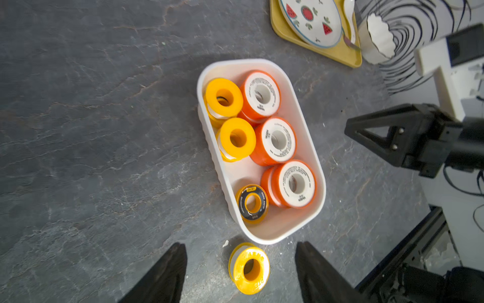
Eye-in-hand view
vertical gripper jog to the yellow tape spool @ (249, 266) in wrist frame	177 mm down.
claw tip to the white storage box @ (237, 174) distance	190 mm.
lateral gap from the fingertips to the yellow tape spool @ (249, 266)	14 mm right.
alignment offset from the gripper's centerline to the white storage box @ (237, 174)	4 mm left, then 69 mm down.
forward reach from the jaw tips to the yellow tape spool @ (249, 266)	98 mm.
